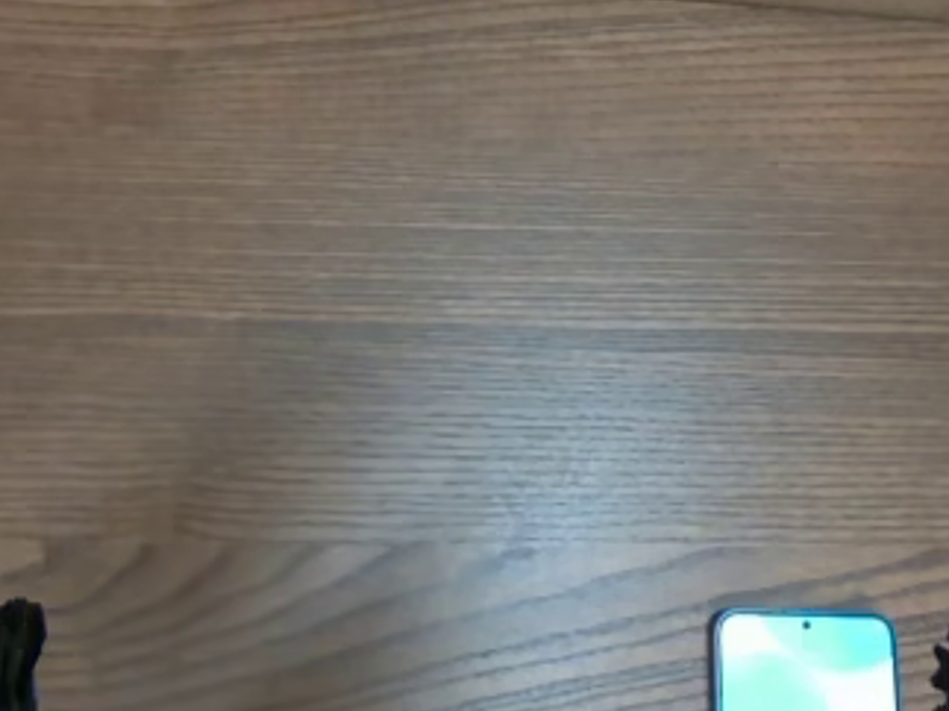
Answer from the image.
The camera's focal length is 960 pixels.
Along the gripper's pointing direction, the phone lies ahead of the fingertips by 20.7 centimeters.
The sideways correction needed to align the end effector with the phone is 12.2 centimeters to the right.
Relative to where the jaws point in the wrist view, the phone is 21.8 centimeters down.
